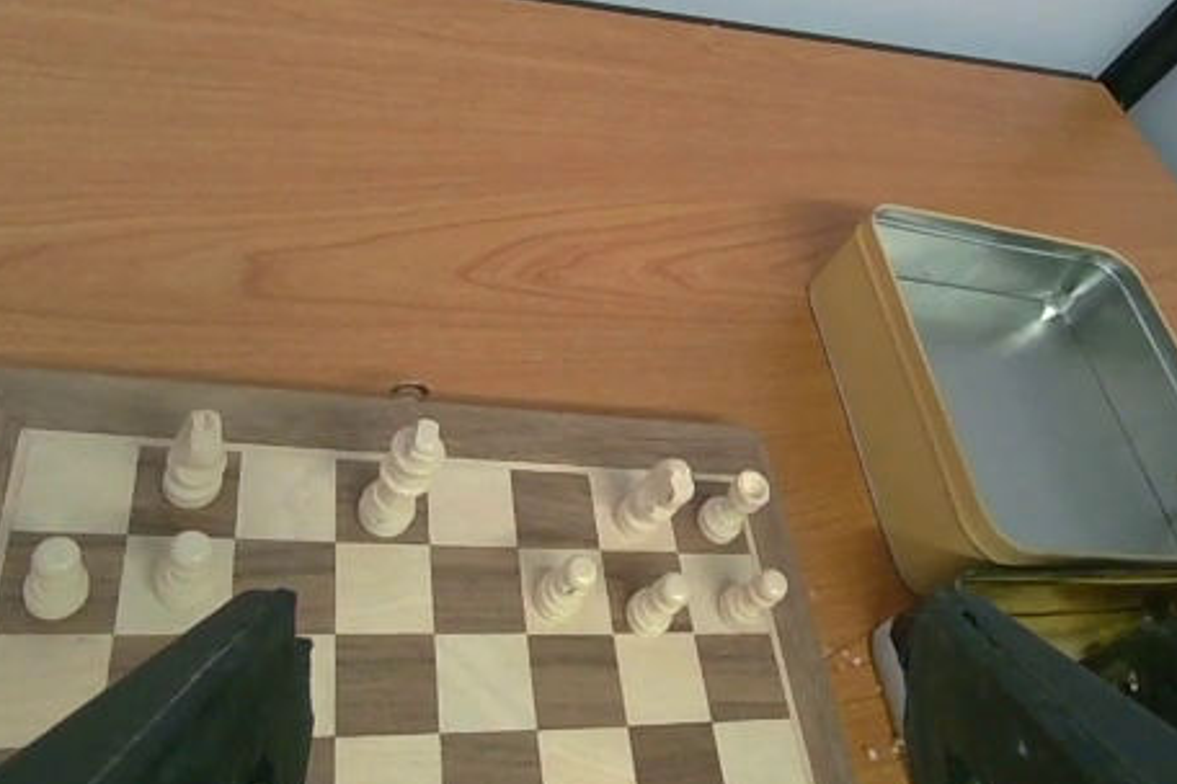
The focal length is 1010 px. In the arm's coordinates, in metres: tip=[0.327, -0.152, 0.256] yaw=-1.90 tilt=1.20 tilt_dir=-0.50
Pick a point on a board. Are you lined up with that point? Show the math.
Board: at (476, 723)
Going straight down, the gripper lands: below the image
Offset right in the image ~ 0.049 m
Offset up in the image ~ 0.066 m
Image right, in the arm's axes = (cos(yaw), sin(yaw)) = (cos(-1.90), sin(-1.90)) = (-0.323, -0.946)
Image up, in the arm's axes = (-sin(yaw), cos(yaw)) = (0.946, -0.323)
Move = offset right * image right + offset up * image up = 0.049 * (-0.323, -0.946) + 0.066 * (0.946, -0.323) = (0.047, -0.068) m
New position = tip + move = (0.327, -0.152) + (0.047, -0.068) = (0.374, -0.220) m
Distance to move = sqrt(0.047**2 + (-0.068)**2) = 0.083 m
Lined up (within 0.02 m)? 0.083 >= 0.02, so no
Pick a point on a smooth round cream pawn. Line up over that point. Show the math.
Smooth round cream pawn: at (55, 584)
Going straight down, the gripper lands: below the image
Offset right in the image ~ -0.074 m
Offset up in the image ~ 0.079 m
Image right, in the arm's axes = (cos(yaw), sin(yaw)) = (cos(-1.90), sin(-1.90)) = (-0.323, -0.946)
Image up, in the arm's axes = (-sin(yaw), cos(yaw)) = (0.946, -0.323)
Move = offset right * image right + offset up * image up = -0.074 * (-0.323, -0.946) + 0.079 * (0.946, -0.323) = (0.099, 0.044) m
New position = tip + move = (0.327, -0.152) + (0.099, 0.044) = (0.426, -0.108) m
Distance to move = sqrt(0.099**2 + 0.044**2) = 0.108 m
Lined up already (within 0.02 m)? 0.108 >= 0.02, so no
